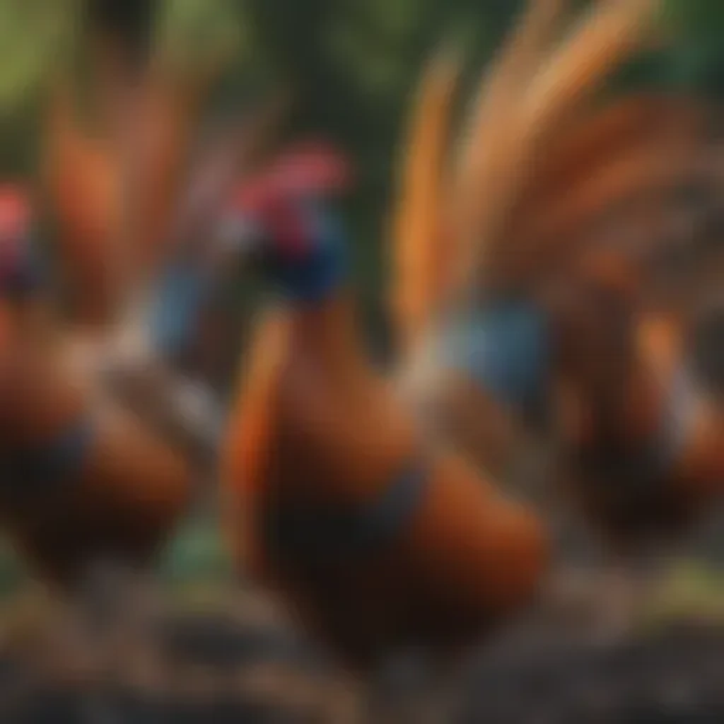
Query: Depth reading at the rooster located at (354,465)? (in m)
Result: It's about 2.16 m away.
